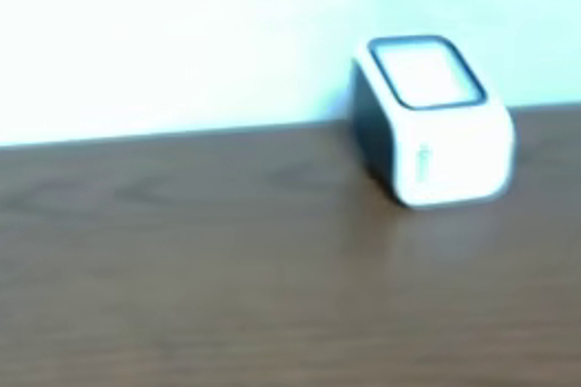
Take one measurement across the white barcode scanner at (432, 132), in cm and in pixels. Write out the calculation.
Real size ≈ 12.5 cm
Endpoints: (432, 36), (432, 204)
Size in the image = 204 − 36 = 168 px
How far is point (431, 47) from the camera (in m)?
0.52
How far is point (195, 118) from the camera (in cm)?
62.1
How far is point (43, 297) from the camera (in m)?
0.42
